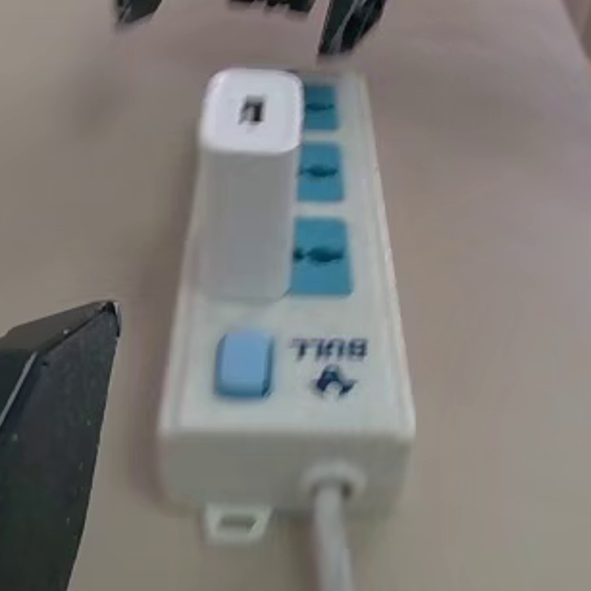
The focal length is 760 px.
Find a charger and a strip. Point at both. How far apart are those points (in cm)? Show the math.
Charger: at (247, 176), depth ~ 17.3 cm
Strip: at (287, 339), depth ~ 18.9 cm
Difference in the image plane ~ 4.0 cm
Depth difference = 18.9 - 17.3 = 1.6 cm
Total distance = sqrt(difference in the image plane**2 + depth difference**2) = sqrt(4.0**2 + 1.6**2) = 4.3 cm
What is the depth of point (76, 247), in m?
0.255
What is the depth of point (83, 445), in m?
0.088
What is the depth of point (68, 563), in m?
0.081
